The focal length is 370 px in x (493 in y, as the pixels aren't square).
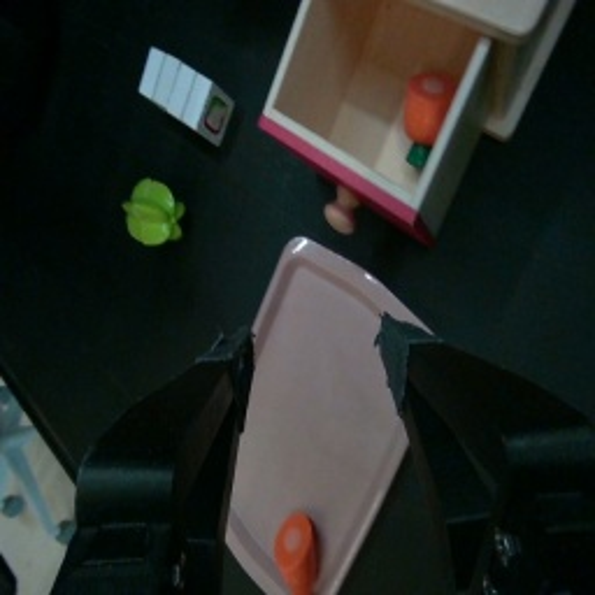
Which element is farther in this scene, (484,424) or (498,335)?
(498,335)

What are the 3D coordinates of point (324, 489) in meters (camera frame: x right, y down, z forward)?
(0.025, 0.145, 0.364)

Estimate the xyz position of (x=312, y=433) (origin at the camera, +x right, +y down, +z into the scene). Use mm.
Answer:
(13, 105, 373)

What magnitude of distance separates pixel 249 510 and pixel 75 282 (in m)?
0.358

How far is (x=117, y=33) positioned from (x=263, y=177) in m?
0.318

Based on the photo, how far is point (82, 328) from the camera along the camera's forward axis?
0.518 m

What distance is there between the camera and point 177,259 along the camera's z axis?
1.490 ft

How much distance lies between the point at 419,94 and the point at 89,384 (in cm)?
49.6

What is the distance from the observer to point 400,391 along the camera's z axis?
12.7 cm

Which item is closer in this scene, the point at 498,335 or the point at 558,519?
the point at 558,519

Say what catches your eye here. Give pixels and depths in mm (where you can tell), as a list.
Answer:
- wooden box [373,49]
- carrot [294,547]
- pink tray [280,398]: 389 mm

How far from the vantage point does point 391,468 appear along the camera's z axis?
0.340 metres

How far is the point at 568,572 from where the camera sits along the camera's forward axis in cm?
6.2

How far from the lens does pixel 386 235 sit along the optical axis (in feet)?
1.156

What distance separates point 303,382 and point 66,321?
1.251ft

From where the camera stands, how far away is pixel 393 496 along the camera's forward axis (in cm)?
34.3

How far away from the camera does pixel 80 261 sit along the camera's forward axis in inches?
20.78
